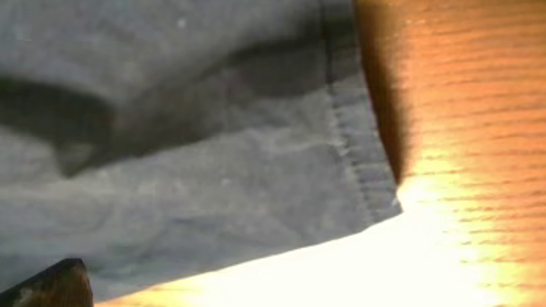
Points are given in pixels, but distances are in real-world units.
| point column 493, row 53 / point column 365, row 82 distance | 4.6 centimetres |
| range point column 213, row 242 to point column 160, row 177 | 3.5 centimetres |
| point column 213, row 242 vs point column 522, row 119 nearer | point column 522, row 119 |
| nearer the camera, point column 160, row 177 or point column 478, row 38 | point column 478, row 38 |
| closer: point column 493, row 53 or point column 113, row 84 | point column 493, row 53 |
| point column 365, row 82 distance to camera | 17.7 centimetres |
